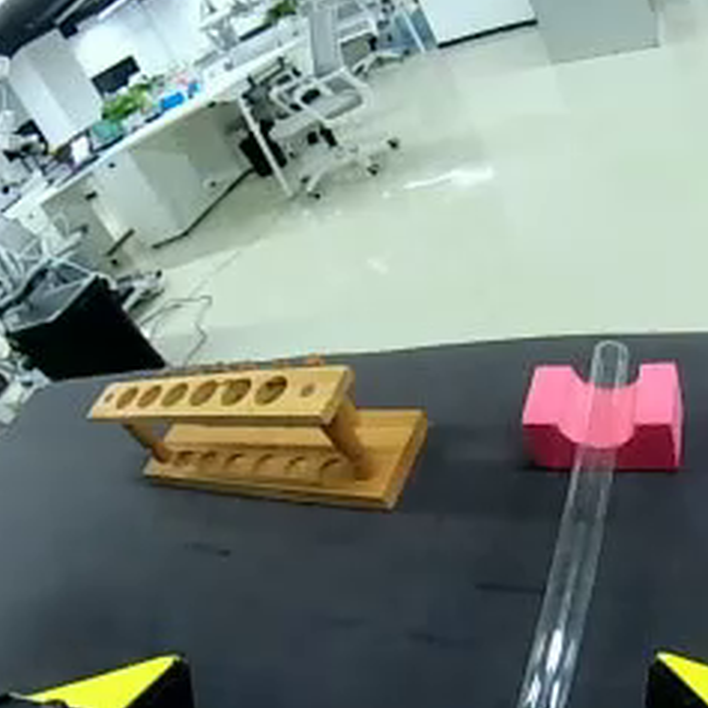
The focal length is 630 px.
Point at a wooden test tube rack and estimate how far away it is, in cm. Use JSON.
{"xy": [291, 449], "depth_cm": 41.6}
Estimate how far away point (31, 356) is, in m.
2.133
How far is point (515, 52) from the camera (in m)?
3.853
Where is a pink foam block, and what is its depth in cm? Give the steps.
Pixel: (637, 422)
Endpoints: (524, 416), (682, 416)
Apparent size = 682 - 524 = 158 px
Actual size ≈ 8.0 cm
Depth = focal length × actual size / apparent size = 630 × 8.0 / 158 = 31.9 cm
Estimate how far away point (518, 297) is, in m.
1.891
